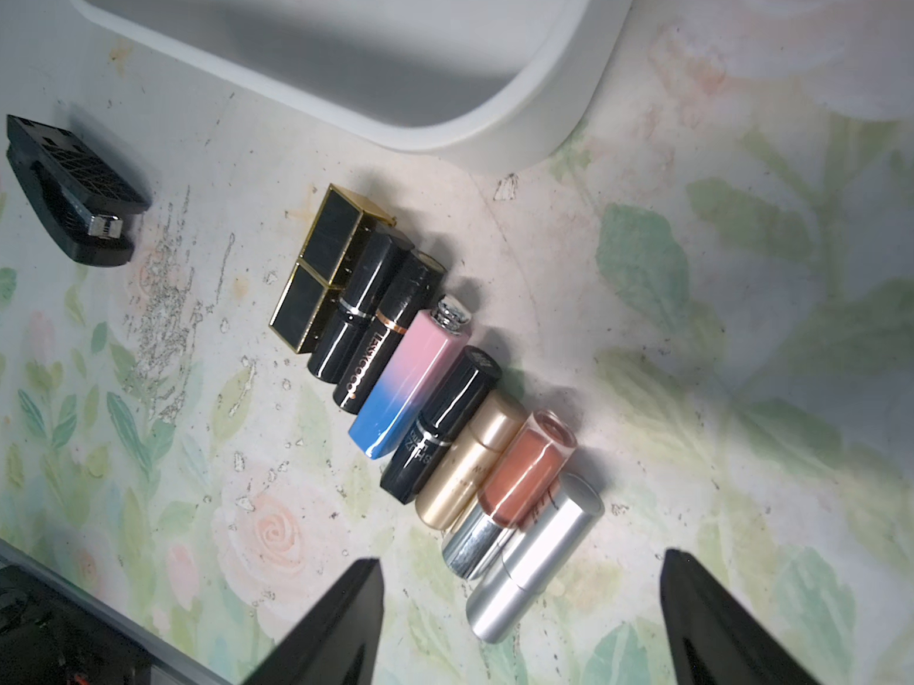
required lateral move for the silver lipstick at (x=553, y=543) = Right.
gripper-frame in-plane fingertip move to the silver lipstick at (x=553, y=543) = Right: 2 centimeters and down: 5 centimeters.
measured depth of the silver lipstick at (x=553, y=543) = 16 centimeters.
